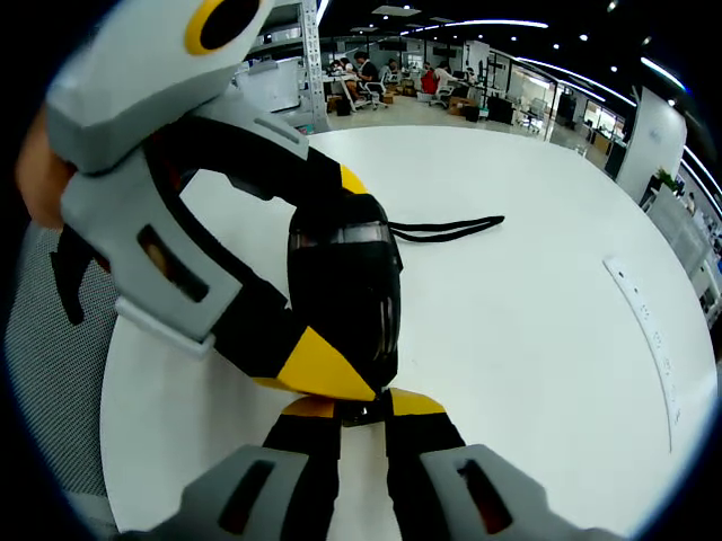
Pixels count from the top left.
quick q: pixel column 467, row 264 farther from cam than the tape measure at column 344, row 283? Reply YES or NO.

YES

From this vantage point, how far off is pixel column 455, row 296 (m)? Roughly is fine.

Roughly 0.16 metres from the viewpoint.

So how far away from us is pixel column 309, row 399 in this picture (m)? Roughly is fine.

It's roughly 0.09 metres from the lens.

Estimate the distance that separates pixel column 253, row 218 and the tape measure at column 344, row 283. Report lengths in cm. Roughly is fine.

Around 20 centimetres.

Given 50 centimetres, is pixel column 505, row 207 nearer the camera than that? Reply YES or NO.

YES

